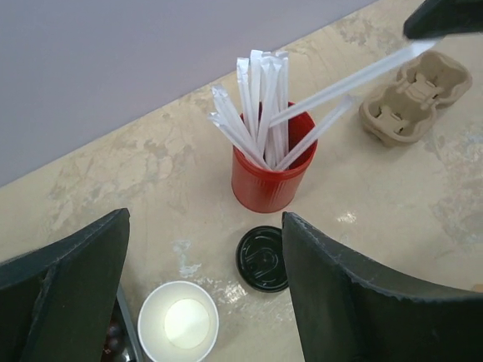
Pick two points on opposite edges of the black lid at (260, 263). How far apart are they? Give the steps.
True span ≈ 8.4 cm
Endpoints: (256, 227), (264, 291)
Span in pixels = sqrt((264 - 256)^2 + (291 - 227)^2) = 64 px
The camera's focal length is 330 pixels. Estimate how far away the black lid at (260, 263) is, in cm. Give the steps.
Distance = focal length * true span / span in pixels = 330 * 8.4 / 64 = 43.3 cm
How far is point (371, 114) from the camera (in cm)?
55.1
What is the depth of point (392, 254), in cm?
48.1
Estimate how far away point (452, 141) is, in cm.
56.3
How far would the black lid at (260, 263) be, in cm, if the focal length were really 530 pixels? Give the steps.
Distance = focal length * true span / span in pixels = 530 * 8.4 / 64 = 69.6 cm
